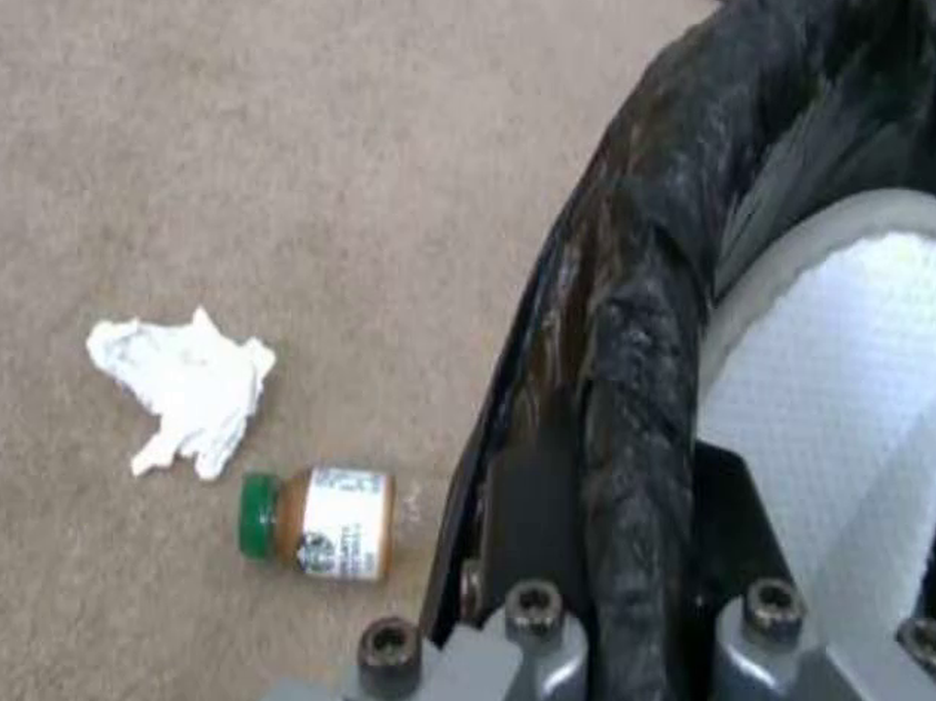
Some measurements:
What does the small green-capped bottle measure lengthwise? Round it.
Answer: about 9 centimeters
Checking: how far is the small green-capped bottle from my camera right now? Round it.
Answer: about 44 centimeters
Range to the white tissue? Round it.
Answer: about 49 centimeters
